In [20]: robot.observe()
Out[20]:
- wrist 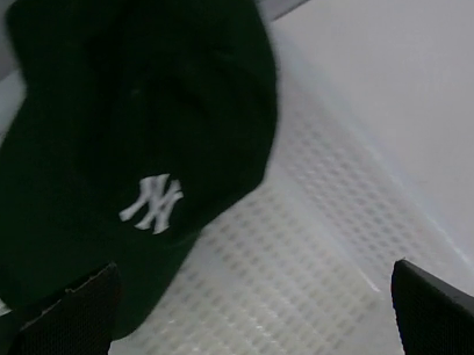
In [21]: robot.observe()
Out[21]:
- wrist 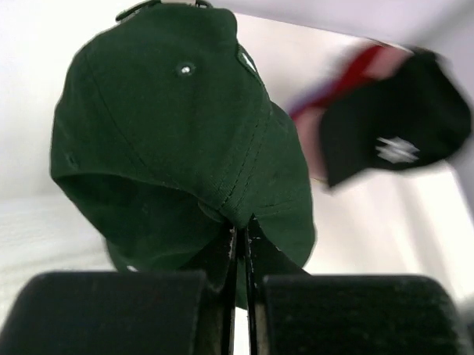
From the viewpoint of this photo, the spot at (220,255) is 3.5 in away.
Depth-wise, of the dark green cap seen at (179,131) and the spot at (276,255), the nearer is the spot at (276,255).
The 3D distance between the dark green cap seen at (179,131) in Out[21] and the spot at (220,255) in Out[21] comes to 2.1 in.
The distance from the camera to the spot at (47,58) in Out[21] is 18.3 in.
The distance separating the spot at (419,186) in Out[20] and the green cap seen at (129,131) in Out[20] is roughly 11.9 in.
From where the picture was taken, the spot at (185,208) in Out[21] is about 5.3 in away.
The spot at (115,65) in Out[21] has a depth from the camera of 5.0 in.
